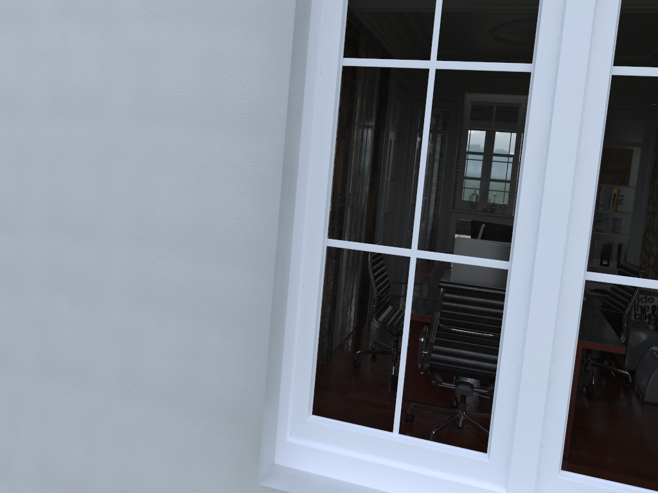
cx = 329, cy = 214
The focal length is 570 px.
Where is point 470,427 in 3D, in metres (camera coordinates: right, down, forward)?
(0.93, 1.40, 3.75)

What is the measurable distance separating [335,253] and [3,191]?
274cm

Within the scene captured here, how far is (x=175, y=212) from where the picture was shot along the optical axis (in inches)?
79.2

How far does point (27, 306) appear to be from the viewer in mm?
2234

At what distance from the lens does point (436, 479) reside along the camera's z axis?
1656mm

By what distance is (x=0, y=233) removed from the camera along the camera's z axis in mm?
2254

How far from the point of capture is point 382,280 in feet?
15.4

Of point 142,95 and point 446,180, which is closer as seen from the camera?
point 142,95

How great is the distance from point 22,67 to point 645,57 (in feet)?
18.8

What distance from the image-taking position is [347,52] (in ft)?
14.6

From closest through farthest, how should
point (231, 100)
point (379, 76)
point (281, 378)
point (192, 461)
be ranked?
1. point (281, 378)
2. point (231, 100)
3. point (192, 461)
4. point (379, 76)

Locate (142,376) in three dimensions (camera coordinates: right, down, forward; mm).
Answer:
(-685, 596, 2095)

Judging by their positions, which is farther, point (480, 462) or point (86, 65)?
point (86, 65)

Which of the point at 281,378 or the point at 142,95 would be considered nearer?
the point at 281,378

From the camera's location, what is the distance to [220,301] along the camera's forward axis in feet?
6.50

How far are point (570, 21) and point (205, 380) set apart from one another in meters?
1.62

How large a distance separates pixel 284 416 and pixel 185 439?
19.7 inches

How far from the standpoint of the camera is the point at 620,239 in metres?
7.81

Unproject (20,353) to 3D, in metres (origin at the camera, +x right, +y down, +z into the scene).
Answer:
(-1.22, 0.55, 2.26)

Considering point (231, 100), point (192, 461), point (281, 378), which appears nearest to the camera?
point (281, 378)

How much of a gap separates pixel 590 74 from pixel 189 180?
4.25ft

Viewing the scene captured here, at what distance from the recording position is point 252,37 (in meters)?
1.89

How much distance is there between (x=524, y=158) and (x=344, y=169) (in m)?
3.06
